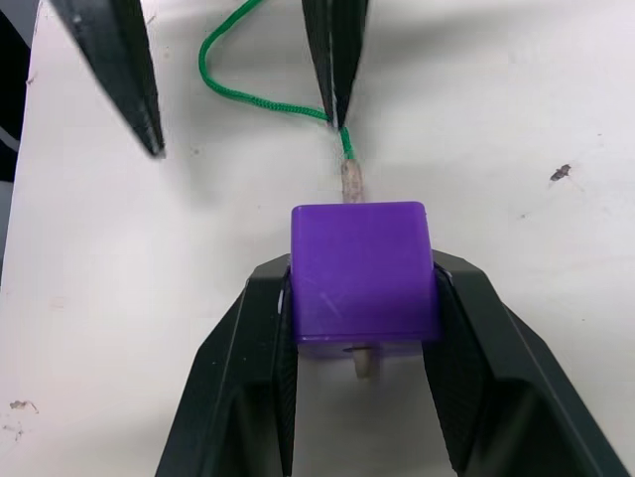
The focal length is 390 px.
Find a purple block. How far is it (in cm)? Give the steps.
Position in the image: (362, 272)
Edges: (291, 275), (432, 271)
Size in the image = √((432 - 291)² + (275 - 271)²) = 141 px
Actual size ≈ 2.7 cm
Depth = focal length · actual size / size in the image = 390 · 2.7 / 141 = 7.5 cm
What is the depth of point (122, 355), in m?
0.10
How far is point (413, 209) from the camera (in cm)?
8.0
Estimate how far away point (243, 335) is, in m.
0.06
